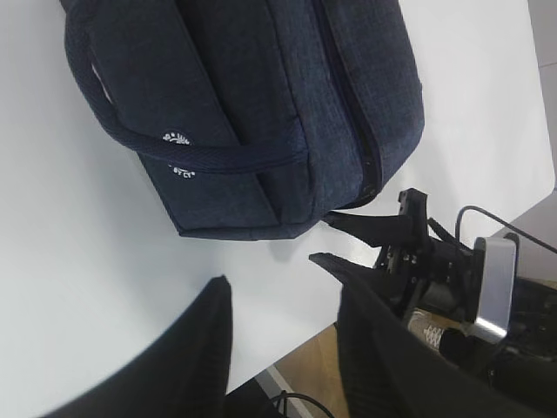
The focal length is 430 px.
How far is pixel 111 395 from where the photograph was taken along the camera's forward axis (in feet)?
0.21

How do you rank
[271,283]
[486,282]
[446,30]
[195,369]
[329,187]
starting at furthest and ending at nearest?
[446,30]
[271,283]
[486,282]
[329,187]
[195,369]

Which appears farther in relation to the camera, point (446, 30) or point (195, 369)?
point (446, 30)

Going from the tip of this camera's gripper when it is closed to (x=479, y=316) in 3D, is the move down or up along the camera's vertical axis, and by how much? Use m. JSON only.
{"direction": "down", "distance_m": 0.046}

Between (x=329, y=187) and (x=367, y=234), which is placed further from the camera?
(x=367, y=234)

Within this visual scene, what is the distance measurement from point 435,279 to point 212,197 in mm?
168

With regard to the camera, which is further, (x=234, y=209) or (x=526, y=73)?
(x=526, y=73)

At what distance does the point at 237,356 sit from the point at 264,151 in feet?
0.85

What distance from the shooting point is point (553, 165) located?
30.17 inches

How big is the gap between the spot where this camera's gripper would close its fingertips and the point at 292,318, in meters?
0.33

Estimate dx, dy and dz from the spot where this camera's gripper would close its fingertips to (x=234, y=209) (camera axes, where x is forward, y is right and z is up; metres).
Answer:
(0.146, -0.030, 0.026)

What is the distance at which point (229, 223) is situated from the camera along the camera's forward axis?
281 mm

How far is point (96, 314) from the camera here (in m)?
0.33

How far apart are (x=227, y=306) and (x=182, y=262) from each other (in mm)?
272

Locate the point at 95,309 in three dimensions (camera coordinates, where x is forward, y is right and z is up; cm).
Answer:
(32.6, -13.8, -8.7)

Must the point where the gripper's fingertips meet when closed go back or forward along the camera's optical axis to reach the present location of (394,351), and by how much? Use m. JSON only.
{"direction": "back", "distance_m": 0.039}

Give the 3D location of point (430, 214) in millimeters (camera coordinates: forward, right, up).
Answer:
(563, 199, -26)

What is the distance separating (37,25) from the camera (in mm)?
303

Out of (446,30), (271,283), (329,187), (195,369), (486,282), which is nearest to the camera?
(195,369)

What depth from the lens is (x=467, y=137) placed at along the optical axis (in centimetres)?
61.1

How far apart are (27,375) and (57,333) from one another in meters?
0.03

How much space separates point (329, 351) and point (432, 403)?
1213 mm

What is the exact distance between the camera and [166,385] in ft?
0.23

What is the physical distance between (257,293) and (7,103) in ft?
0.83

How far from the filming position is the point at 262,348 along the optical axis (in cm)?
41.5

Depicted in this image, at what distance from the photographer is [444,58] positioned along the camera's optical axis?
0.58 m

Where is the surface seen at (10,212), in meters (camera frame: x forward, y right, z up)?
(0.294, -0.183, -0.012)
